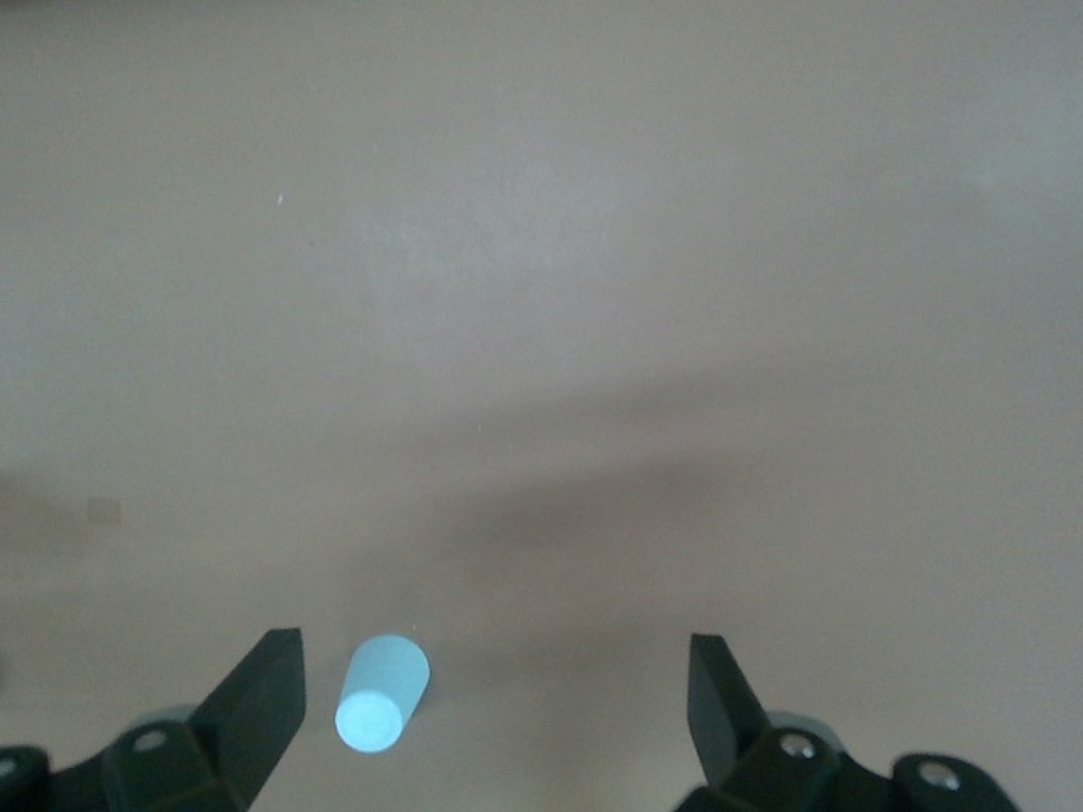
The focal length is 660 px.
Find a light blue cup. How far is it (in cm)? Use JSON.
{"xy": [390, 667], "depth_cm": 57.8}
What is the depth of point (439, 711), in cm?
63.5
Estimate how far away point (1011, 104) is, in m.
0.56
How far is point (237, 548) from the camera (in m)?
0.60
